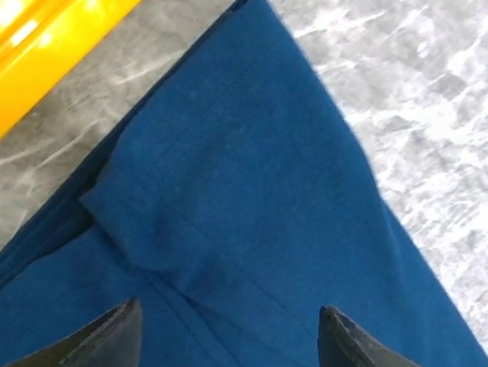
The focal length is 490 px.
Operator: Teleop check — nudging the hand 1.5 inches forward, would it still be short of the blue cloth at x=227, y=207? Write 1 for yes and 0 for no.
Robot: 1
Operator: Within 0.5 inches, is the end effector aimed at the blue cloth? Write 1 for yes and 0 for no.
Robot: 0
